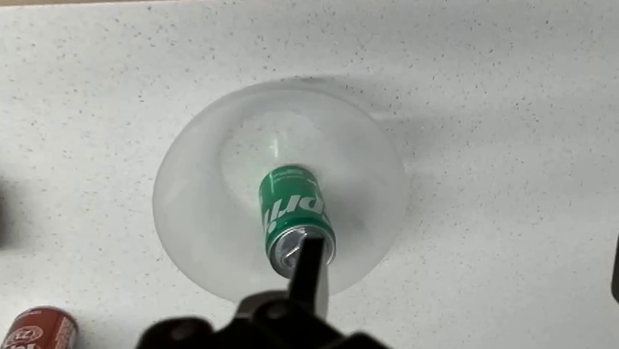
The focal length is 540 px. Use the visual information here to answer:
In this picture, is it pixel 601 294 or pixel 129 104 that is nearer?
pixel 129 104

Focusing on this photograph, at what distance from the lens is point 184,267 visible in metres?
0.515

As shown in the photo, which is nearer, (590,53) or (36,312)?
(590,53)

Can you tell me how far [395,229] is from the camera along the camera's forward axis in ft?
1.649

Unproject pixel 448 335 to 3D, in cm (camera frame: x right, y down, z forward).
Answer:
(17.1, 19.8, 63.9)

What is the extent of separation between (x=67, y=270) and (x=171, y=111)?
19.1 cm

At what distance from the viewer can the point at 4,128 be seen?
46.8 centimetres

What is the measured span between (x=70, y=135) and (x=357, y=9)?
0.856ft

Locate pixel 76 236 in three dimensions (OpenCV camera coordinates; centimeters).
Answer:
(-21.2, 5.8, 51.7)

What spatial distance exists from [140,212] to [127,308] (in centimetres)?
11.2

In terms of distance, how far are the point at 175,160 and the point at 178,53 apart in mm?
95

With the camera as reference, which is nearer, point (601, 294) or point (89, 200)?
point (89, 200)

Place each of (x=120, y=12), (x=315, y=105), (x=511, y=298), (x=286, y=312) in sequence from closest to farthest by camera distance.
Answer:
(x=286, y=312)
(x=120, y=12)
(x=315, y=105)
(x=511, y=298)

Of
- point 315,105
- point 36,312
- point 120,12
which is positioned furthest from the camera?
point 36,312

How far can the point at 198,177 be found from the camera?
0.504 metres

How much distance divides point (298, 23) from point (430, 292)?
0.335 meters

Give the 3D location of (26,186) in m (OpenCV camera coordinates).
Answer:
(-0.241, 0.011, 0.491)

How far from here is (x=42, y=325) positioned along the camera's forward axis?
0.525 m

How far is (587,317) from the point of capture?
2.165 ft

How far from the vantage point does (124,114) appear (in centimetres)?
47.2

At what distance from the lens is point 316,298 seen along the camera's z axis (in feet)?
0.421

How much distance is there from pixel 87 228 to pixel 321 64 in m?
0.261

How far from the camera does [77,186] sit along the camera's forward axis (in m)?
0.496
